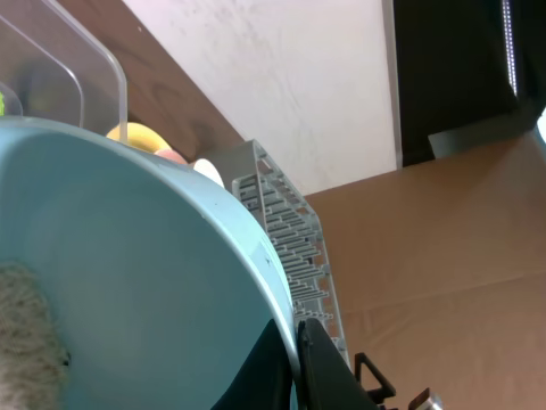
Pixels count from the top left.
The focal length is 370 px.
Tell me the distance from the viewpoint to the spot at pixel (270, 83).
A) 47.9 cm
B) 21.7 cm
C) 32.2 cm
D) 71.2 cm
D
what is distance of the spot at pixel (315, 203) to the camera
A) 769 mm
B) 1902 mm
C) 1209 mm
C
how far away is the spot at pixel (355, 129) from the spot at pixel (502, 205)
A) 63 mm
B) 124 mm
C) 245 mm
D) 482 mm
D
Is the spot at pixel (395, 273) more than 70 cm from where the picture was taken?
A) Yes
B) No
A
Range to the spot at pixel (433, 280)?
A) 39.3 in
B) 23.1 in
A
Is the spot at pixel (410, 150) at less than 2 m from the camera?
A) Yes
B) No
A
